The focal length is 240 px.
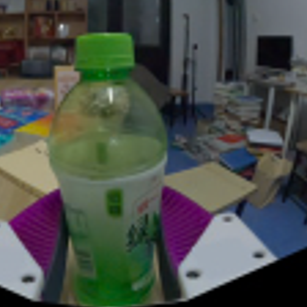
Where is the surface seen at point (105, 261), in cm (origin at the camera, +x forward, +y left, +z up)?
(11.8, 2.2, -6.0)

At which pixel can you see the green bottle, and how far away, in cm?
[108,171], 9.2 cm

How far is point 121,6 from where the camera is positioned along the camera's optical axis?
284.1 cm

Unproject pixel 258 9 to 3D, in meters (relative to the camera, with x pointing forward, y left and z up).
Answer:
(2.284, -1.358, 1.580)

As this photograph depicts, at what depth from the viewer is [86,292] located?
0.463ft

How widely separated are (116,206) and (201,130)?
7.880 feet

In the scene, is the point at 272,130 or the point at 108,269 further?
the point at 272,130

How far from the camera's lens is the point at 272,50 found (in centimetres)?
218.0

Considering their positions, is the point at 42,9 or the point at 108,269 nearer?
the point at 108,269

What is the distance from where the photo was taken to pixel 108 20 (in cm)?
286.2

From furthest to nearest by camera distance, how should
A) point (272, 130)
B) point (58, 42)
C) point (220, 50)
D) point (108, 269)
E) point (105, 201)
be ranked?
point (220, 50), point (58, 42), point (272, 130), point (108, 269), point (105, 201)

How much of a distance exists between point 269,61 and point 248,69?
54.4cm

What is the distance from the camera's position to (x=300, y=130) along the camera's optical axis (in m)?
2.031

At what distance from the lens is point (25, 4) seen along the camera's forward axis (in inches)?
85.84

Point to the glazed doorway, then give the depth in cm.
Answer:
[138, 1], 288.2 cm

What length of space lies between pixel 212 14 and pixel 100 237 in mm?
4015

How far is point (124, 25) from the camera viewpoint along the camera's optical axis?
9.733 ft

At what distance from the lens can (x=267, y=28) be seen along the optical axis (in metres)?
2.241

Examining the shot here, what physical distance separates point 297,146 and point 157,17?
8.951ft
